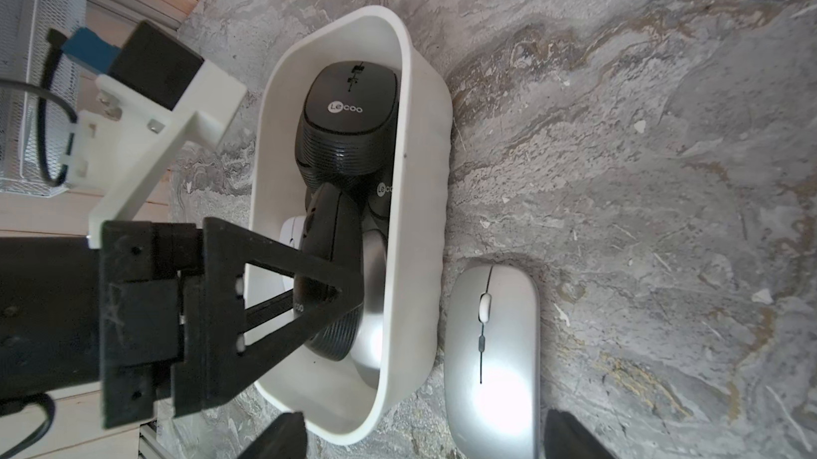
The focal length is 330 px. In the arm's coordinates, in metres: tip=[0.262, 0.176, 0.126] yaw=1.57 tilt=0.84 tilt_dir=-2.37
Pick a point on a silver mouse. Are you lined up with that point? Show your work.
Silver mouse: at (491, 345)
Going straight down, the gripper lands at: (557, 355)
Offset right in the picture ≈ -0.028 m
Offset up in the picture ≈ 0.005 m
Picture right, in the arm's axes = (cos(yaw), sin(yaw)) = (cos(1.57), sin(1.57)) = (0.001, 1.000)
Picture up, in the arm's axes = (-sin(yaw), cos(yaw)) = (-1.000, 0.001)
Move = offset right × picture right + offset up × picture up = -0.028 × (0.001, 1.000) + 0.005 × (-1.000, 0.001) = (-0.005, -0.028) m
New position = tip + move = (0.262, 0.176) + (-0.005, -0.028) = (0.257, 0.148) m
Distance to move = √((-0.005)² + (-0.028)²) = 0.028 m
Lined up (within 0.02 m)? 0.028 ≥ 0.02, so no
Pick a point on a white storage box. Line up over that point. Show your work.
White storage box: at (355, 401)
Going straight down, the gripper lands at: (557, 355)
Offset right in the picture ≈ -0.127 m
Offset up in the picture ≈ -0.041 m
Picture right, in the arm's axes = (cos(yaw), sin(yaw)) = (cos(1.57), sin(1.57)) = (0.001, 1.000)
Picture up, in the arm's axes = (-sin(yaw), cos(yaw)) = (-1.000, 0.001)
Move = offset right × picture right + offset up × picture up = -0.127 × (0.001, 1.000) + (-0.041) × (-1.000, 0.001) = (0.041, -0.127) m
New position = tip + move = (0.262, 0.176) + (0.041, -0.127) = (0.303, 0.049) m
Distance to move = √(0.041² + (-0.127)²) = 0.133 m
Lined up already (within 0.02 m)? 0.133 ≥ 0.02, so no
